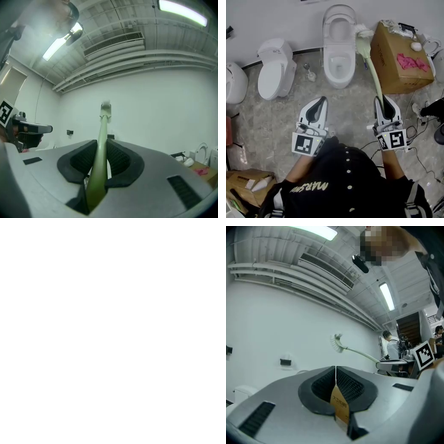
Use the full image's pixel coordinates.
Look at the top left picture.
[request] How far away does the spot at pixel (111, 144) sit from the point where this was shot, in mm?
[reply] roughly 92 mm
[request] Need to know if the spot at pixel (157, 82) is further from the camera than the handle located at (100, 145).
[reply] yes
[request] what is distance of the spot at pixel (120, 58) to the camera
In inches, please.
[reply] roughly 45.8 in
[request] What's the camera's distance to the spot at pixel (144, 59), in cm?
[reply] roughly 111.9 cm
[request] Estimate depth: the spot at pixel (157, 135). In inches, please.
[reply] roughly 37.5 in
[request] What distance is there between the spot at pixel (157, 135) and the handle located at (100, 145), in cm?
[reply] roughly 127.4 cm
